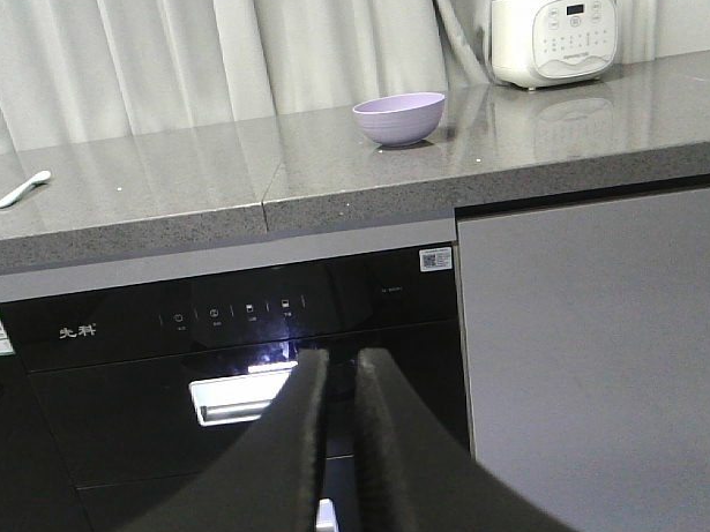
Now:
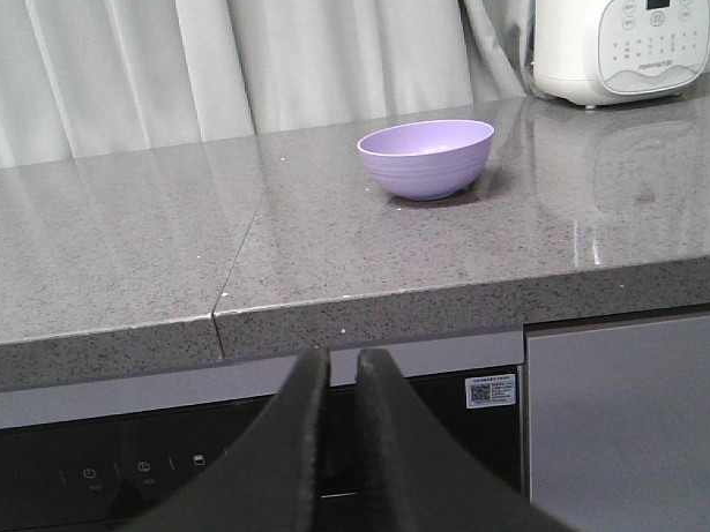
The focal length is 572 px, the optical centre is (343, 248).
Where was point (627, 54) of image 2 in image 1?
[554, 48]
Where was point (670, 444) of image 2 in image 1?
[553, 295]
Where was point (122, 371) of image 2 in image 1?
[205, 240]
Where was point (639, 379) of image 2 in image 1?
[528, 248]
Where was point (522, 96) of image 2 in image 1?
[486, 83]
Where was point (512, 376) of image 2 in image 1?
[449, 249]
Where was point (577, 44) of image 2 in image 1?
[519, 41]
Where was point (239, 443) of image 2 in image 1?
on the gripper
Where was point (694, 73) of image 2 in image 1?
[605, 61]
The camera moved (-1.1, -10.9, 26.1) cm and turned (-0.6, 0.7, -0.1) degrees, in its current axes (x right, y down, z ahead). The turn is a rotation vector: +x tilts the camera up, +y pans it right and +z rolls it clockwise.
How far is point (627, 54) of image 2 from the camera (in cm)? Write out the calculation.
Match in image 1: (554, 48)
Lens distortion: small
With the camera's turn undone = (554, 48) rotated by (0.6, -0.7, 0.1) degrees = (547, 43)
Disparity in x = 547 - 627 = -80 px
Pixels from centre = 547 - 343 = 204 px
Depth = (focal length * move right - pixels from centre * move ahead) / disparity = (572 * (-1.1) - 204 * 26.1) / (-80) = (-629.2 - 5324.4) / (-80) = -5953.6 / (-80) = 74.4 cm
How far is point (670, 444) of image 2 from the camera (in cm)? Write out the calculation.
Match in image 1: (553, 295)
Lens distortion: small
With the camera's turn undone = (553, 295) rotated by (0.6, -0.7, 0.1) degrees = (545, 289)
Disparity in y = 289 - 444 = -155 px
Pixels from centre = 289 - 248 = 41 px
Depth = (focal length * move down - pixels from centre * move ahead) / disparity = (572 * (-10.9) - 41 * 26.1) / (-155) = (-6234.8 - 1070.1) / (-155) = -7304.9 / (-155) = 47.1 cm
